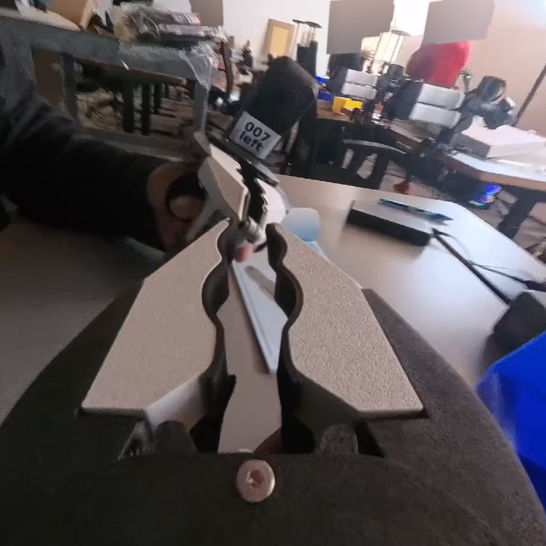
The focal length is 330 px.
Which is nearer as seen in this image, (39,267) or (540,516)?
(540,516)

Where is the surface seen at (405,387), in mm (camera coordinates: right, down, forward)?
(28, 24, 72)

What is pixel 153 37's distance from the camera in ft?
4.584

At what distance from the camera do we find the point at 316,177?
4.835ft

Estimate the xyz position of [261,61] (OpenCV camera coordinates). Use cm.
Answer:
(-14.4, -253.3, 374.4)

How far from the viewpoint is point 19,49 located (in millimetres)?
1407

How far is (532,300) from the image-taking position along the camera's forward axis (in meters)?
0.325

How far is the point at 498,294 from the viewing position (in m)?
0.453

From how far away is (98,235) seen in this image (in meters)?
0.351

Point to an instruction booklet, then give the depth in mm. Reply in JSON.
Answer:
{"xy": [263, 321], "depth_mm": 296}

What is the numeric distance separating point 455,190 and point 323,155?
0.817 metres

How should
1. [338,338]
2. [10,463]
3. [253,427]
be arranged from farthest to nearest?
[253,427] > [338,338] > [10,463]

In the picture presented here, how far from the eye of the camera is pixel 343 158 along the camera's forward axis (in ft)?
6.336

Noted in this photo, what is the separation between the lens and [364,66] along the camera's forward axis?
1.989m

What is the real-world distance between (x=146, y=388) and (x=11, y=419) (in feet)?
0.080

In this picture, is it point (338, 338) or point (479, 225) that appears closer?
point (338, 338)

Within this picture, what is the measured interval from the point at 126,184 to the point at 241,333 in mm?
195

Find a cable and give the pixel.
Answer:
[478,271]

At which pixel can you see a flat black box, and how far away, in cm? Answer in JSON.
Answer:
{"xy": [389, 224], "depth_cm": 51.3}

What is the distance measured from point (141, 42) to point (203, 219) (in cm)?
173.8
